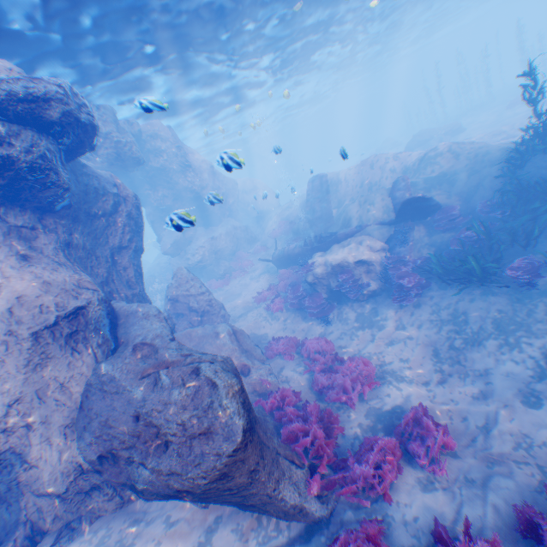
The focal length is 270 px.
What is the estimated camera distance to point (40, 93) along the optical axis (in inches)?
264

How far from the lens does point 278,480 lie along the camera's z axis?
537cm

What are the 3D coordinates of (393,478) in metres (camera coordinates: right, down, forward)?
(2.41, 4.12, 5.50)

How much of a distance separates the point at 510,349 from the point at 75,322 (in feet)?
37.5

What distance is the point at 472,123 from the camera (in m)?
30.7

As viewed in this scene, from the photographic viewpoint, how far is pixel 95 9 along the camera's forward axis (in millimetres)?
9104

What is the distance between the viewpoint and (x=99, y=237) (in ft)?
33.8

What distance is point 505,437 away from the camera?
5675 mm

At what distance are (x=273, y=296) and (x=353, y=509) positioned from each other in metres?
11.5

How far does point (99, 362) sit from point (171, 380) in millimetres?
2483

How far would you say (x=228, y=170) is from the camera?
19.0 ft

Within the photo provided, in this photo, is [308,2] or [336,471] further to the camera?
[308,2]

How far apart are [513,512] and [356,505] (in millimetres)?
2510

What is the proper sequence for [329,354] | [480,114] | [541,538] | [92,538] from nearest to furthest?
[541,538] < [92,538] < [329,354] < [480,114]

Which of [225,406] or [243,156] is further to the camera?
[243,156]

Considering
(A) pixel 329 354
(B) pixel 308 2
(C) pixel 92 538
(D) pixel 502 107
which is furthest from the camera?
(D) pixel 502 107

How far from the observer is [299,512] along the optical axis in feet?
17.2

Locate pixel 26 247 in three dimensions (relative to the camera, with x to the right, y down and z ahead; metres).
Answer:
(-6.73, -0.71, 7.46)

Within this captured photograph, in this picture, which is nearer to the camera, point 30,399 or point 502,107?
point 30,399

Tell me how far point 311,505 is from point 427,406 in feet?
13.0

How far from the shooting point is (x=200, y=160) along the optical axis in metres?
24.2

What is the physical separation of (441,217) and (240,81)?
19016 mm

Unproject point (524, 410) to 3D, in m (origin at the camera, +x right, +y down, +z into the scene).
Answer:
(5.47, 2.98, 5.98)
